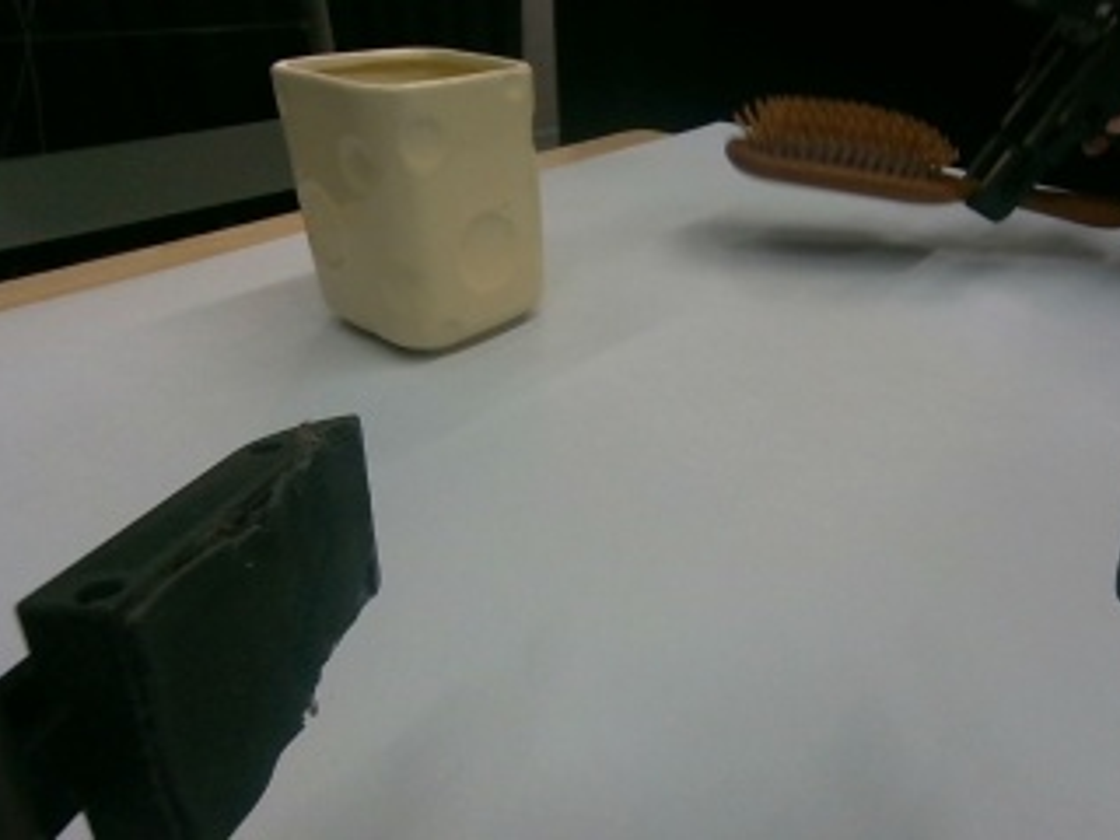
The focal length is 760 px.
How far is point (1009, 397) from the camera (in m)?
0.32
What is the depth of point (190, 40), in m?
1.55
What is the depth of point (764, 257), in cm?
44.4
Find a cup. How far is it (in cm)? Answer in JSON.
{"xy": [404, 117], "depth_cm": 27.2}
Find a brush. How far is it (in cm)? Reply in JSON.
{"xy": [831, 145], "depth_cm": 42.5}
